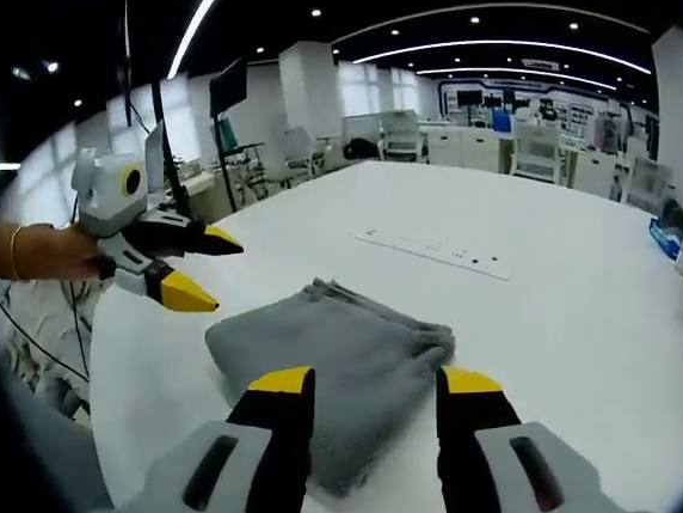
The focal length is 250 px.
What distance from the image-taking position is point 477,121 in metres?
4.486

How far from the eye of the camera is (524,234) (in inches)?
14.85

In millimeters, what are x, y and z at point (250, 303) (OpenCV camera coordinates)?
(-133, 66, 345)

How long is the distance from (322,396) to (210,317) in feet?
0.790

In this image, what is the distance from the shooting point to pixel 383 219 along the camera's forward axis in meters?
0.515

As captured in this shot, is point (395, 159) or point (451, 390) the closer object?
point (451, 390)

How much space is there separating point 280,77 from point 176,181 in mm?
4781

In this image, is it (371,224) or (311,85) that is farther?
(311,85)

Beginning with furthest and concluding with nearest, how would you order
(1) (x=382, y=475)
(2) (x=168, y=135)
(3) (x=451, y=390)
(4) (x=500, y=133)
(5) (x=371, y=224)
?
(2) (x=168, y=135), (4) (x=500, y=133), (5) (x=371, y=224), (1) (x=382, y=475), (3) (x=451, y=390)

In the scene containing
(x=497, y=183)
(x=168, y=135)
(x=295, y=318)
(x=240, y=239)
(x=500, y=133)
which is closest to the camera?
(x=295, y=318)

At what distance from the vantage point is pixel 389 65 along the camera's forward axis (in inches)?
203.81

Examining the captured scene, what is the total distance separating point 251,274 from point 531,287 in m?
0.433

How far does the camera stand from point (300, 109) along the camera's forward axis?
12.497ft

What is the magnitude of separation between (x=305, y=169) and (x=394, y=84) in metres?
4.429

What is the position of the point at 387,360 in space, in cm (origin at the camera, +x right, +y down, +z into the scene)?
(3.7, 8.6, 19.4)

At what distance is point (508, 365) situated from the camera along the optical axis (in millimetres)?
189

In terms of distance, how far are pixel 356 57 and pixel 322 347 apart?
20.541 feet

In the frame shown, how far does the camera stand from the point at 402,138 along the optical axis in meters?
2.562

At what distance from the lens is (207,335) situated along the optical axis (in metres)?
0.219

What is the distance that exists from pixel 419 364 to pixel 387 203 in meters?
0.461

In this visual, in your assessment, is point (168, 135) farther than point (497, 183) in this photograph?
Yes

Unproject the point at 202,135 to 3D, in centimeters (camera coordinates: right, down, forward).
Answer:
(-256.7, -214.4, 370.2)

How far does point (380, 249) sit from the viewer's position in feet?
1.359
